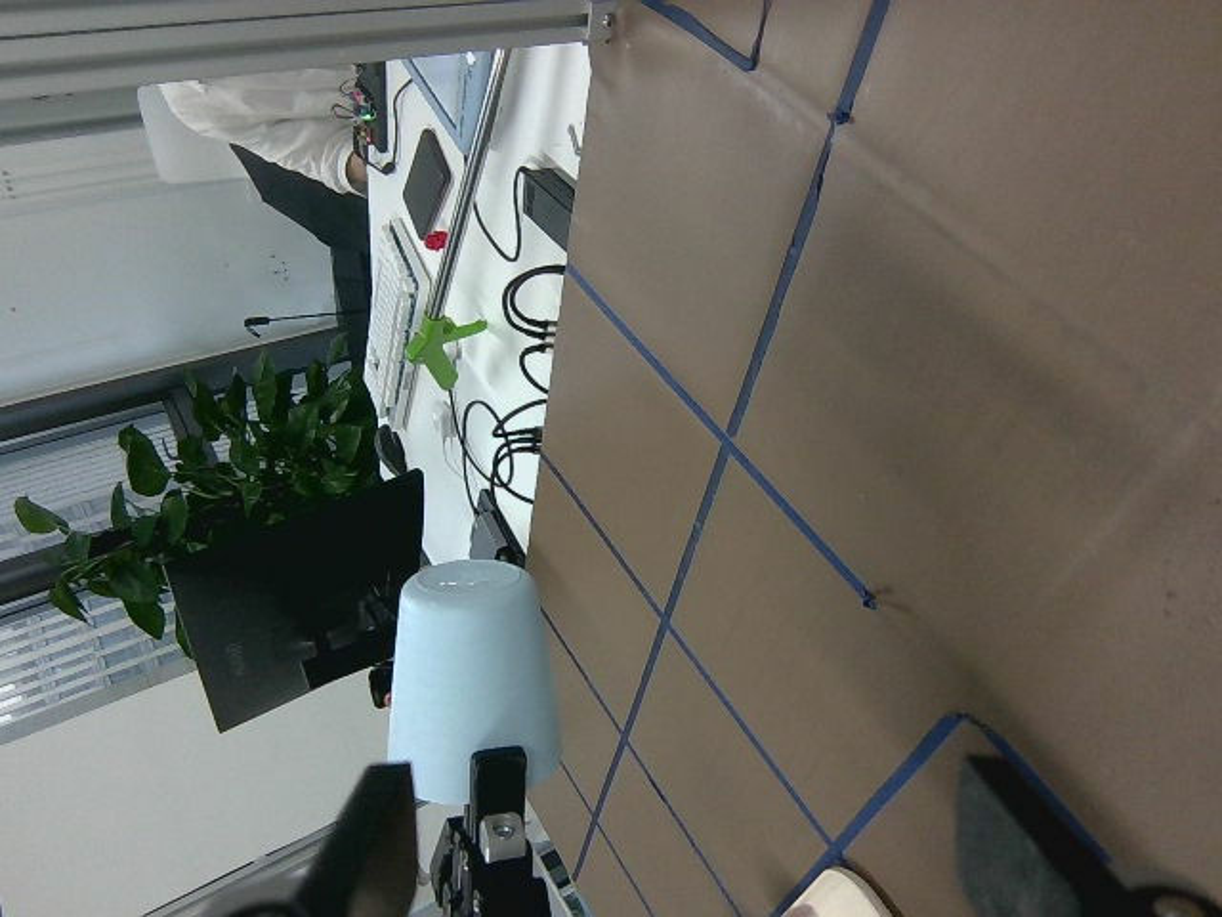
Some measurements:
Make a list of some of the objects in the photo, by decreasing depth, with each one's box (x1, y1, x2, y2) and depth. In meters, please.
black power adapter: [470, 489, 525, 567], 1.323 m
white keyboard: [365, 218, 428, 422], 1.304 m
black smartphone: [403, 128, 453, 239], 1.146 m
black monitor: [166, 470, 424, 732], 1.146 m
green plastic part: [407, 317, 487, 392], 1.088 m
black cable: [451, 392, 546, 508], 1.038 m
black cable: [502, 264, 565, 340], 0.936 m
black power adapter: [523, 168, 575, 250], 0.863 m

